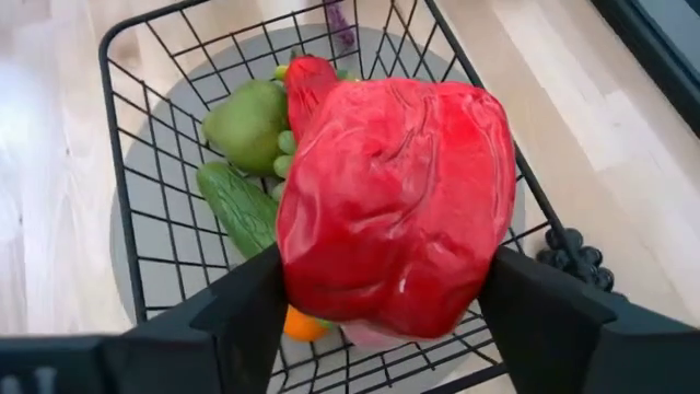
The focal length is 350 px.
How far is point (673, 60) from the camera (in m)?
0.319
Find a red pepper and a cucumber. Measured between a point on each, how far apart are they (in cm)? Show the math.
Red pepper: at (395, 215), depth ≈ 7.8 cm
Cucumber: at (244, 207), depth ≈ 25.2 cm
Gap in the image plane ≈ 8.6 cm
Depth gap = 25.2 − 7.8 = 17.4 cm
Straight-line distance = √(gap in the image plane² + depth gap²) = √(8.6² + 17.4²) = 19.4 cm
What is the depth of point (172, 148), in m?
0.349
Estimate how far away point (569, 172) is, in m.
0.316
